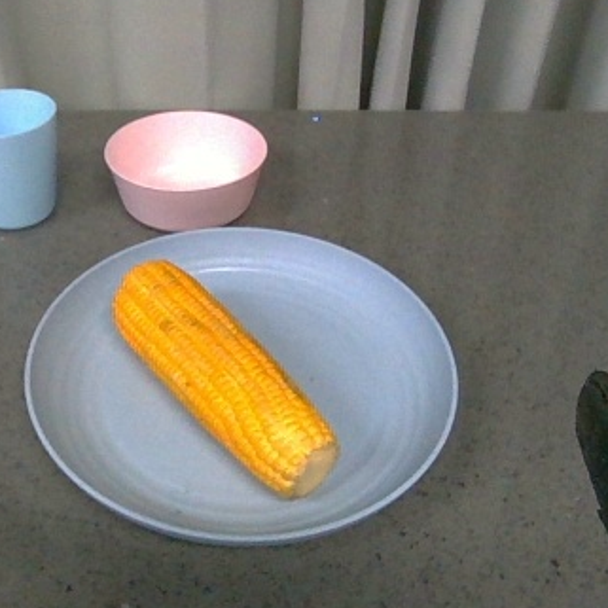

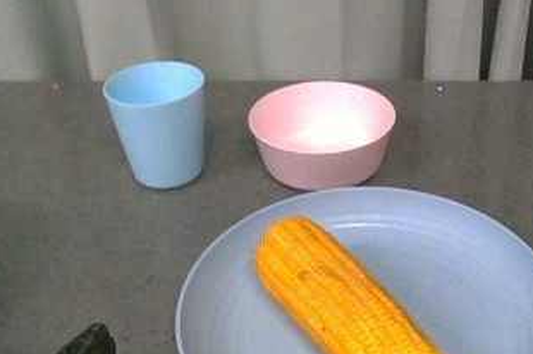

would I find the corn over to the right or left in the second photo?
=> Right
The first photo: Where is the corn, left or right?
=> Left
